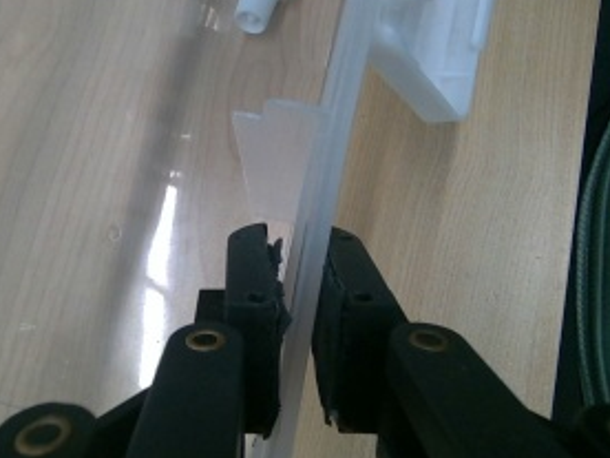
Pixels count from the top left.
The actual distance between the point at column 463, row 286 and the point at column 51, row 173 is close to 6.6 inches.
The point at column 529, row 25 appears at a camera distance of 8.3 inches.
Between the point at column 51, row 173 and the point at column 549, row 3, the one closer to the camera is the point at column 51, row 173.
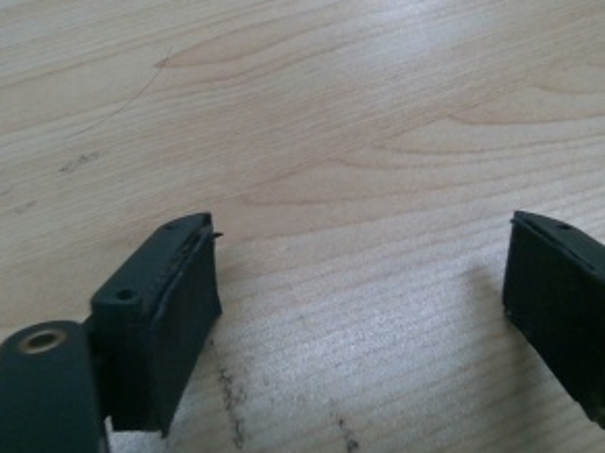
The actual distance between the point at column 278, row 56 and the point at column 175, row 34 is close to 1.4 inches.
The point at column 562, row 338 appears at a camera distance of 2.9 inches.
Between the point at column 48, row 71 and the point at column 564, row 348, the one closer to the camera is the point at column 564, row 348.
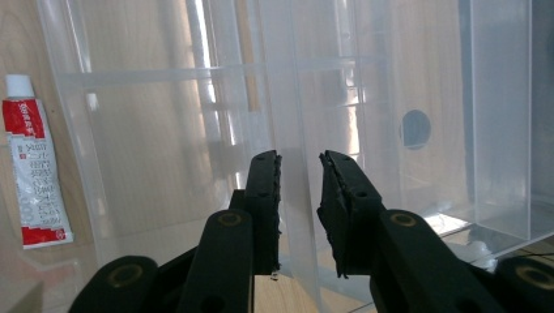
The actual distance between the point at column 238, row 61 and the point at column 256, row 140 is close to 2.9 inches.
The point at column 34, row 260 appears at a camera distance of 8.9 inches.
